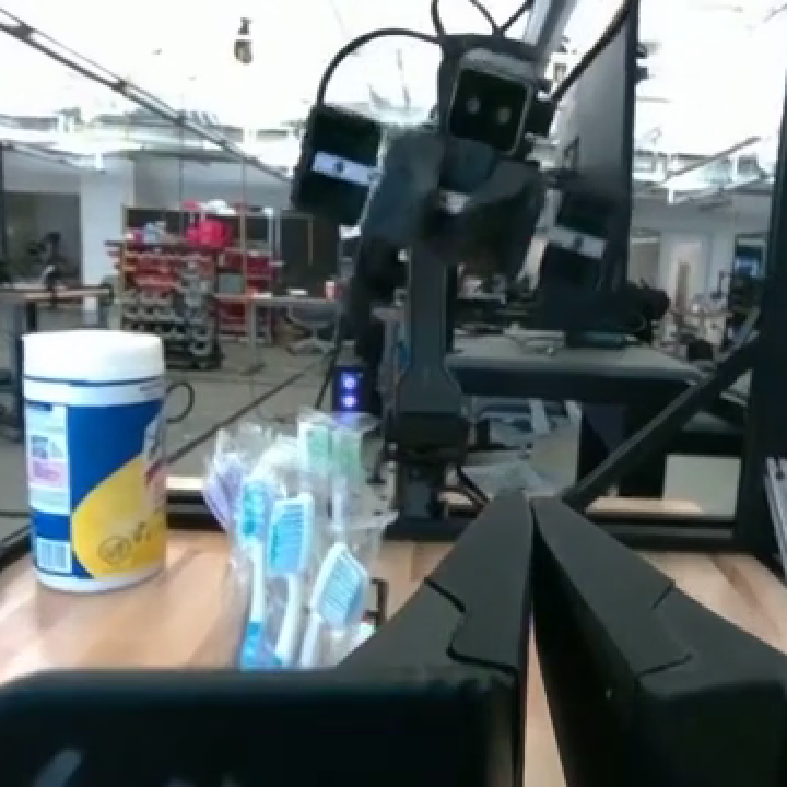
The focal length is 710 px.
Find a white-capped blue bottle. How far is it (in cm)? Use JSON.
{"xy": [95, 370], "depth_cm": 56.4}
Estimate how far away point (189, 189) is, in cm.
481.9
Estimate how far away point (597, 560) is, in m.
0.082
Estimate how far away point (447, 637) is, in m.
0.063
